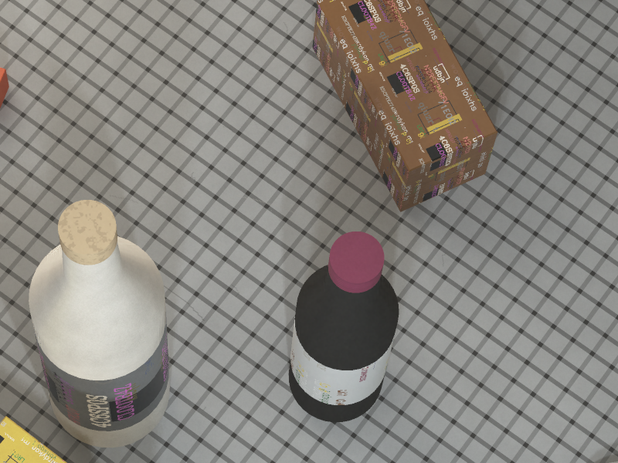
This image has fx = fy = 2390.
Let me know the depth of the bottle at pixel (101, 330). -> Close to 130 cm.
What's the 3D distance the box at pixel (404, 95) to the bottle at pixel (101, 330)? -> Estimated: 30 cm.
what is distance between the surface at (364, 222) and the surface at (585, 187) -> About 15 cm apart.
Give me the range from the camera to the box at pixel (404, 95). -> Somewhere near 151 cm.
From where this photo was taken, how far away is the surface at (314, 383)? -> 144 cm from the camera.
How far from the camera would you say the surface at (585, 187) is? -> Looks like 157 cm.
distance from camera to the surface at (319, 374)? -> Close to 142 cm.
